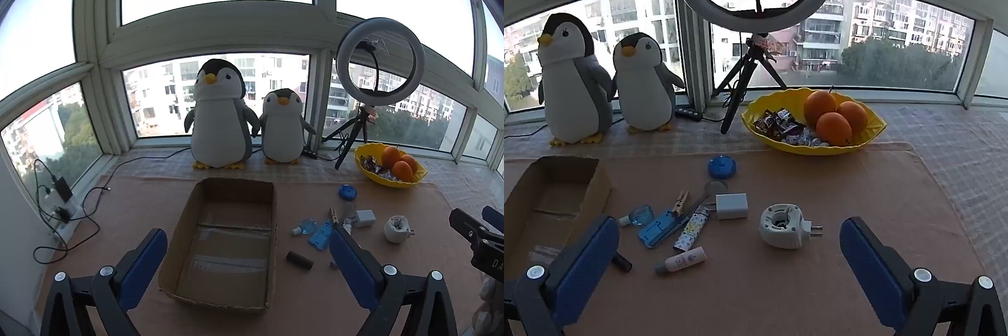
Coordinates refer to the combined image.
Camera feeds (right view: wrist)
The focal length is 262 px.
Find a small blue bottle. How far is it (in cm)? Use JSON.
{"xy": [638, 214], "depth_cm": 38.2}
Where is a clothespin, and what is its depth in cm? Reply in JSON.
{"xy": [681, 202], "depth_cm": 39.2}
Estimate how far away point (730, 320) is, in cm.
26.1
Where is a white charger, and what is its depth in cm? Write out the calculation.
Pixel: (732, 206)
Edge pixels: (716, 207), (748, 205)
Apparent span = sqrt((748 - 716)^2 + (207 - 205)^2) = 32 px
True span: about 4.8 cm
Depth = focal length * true span / apparent span = 262 * 4.8 / 32 = 39.3 cm
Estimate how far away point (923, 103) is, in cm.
65.3
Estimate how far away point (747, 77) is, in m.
0.515
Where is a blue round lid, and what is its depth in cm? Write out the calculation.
Pixel: (722, 167)
Edge pixels: (707, 168), (736, 168)
Apparent span = 736 - 707 = 29 px
True span: about 5.2 cm
Depth = focal length * true span / apparent span = 262 * 5.2 / 29 = 47.0 cm
